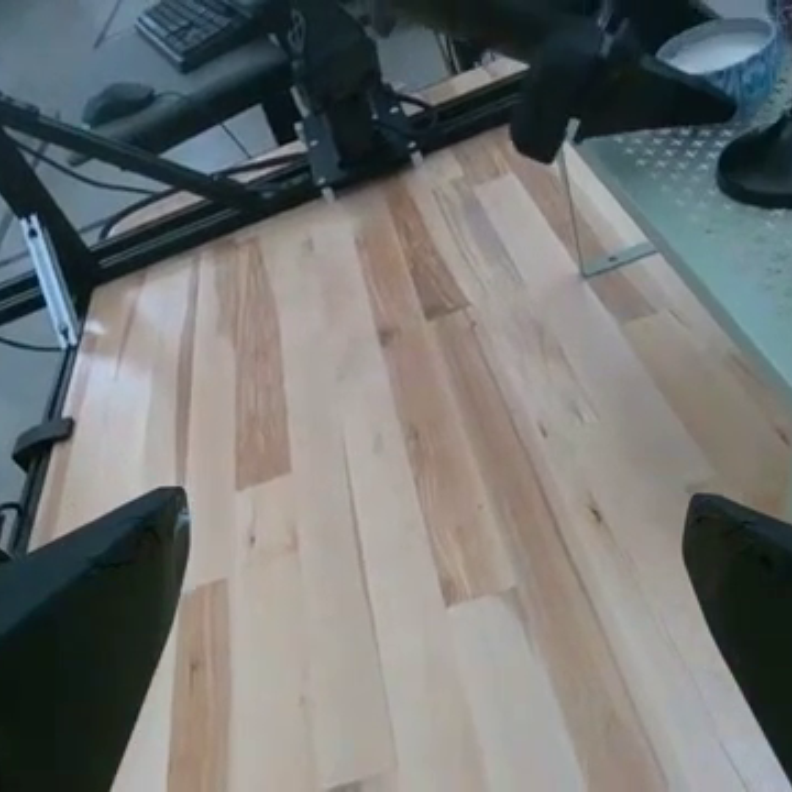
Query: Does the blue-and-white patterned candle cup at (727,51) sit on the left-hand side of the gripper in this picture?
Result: nope
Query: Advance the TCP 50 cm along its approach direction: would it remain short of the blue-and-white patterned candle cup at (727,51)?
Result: nope
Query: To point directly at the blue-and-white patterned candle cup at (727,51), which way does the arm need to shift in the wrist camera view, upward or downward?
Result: up
